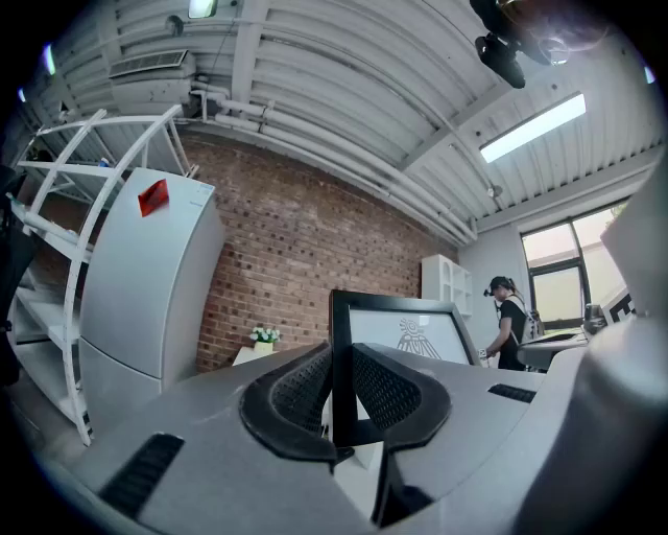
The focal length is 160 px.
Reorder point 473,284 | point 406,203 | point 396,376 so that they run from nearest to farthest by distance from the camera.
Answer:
point 396,376 → point 406,203 → point 473,284

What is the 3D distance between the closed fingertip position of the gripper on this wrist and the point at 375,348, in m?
0.022

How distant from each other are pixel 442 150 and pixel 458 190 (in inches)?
34.45

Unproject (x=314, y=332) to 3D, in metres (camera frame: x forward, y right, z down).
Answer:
(1.218, -0.180, 0.535)

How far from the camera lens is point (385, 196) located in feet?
5.947

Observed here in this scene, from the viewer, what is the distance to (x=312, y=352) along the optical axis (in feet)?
0.306

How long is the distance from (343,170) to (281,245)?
961 millimetres

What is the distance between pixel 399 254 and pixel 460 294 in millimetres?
1043

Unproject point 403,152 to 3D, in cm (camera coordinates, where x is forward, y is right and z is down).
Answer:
(146.8, 74.4, -128.6)

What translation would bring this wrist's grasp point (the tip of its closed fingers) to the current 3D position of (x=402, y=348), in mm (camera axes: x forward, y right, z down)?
(15, 50, 19)

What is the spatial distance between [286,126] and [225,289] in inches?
57.84

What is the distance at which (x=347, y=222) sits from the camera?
154.0 cm

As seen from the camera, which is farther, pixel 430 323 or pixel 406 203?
pixel 406 203

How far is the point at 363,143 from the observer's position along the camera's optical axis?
1456 mm

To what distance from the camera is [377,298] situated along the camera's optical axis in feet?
0.463

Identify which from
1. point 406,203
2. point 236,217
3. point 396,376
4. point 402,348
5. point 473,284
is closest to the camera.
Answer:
point 396,376

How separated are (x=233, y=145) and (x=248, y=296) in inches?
57.05

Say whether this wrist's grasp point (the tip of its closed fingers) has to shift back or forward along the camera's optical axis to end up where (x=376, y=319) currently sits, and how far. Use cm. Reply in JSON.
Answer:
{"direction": "forward", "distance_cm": 2.4}

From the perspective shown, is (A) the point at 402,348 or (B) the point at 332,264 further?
(B) the point at 332,264

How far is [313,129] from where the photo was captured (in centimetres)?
106.9

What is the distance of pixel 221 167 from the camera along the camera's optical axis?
1.087 m

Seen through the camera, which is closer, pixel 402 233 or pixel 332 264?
pixel 332 264

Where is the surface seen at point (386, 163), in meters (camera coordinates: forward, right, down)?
(1.330, 0.479, -0.995)

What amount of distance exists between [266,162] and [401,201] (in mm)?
1535

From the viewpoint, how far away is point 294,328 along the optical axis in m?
1.158

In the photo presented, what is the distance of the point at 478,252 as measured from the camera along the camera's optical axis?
6.775 feet

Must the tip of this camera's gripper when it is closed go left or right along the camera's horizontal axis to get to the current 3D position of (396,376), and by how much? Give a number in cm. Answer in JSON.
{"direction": "right", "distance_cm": 2.1}
